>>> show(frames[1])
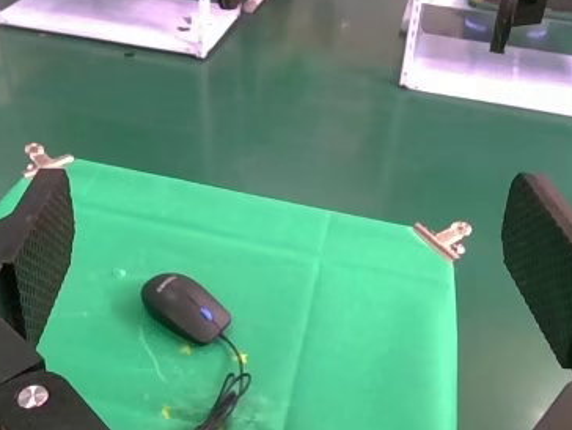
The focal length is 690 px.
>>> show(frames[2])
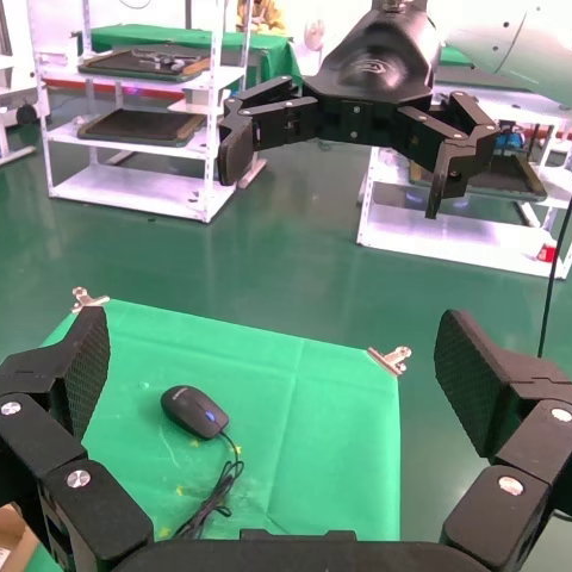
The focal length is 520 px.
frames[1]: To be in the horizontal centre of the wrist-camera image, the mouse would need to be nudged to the right.
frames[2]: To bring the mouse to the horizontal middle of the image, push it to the right.
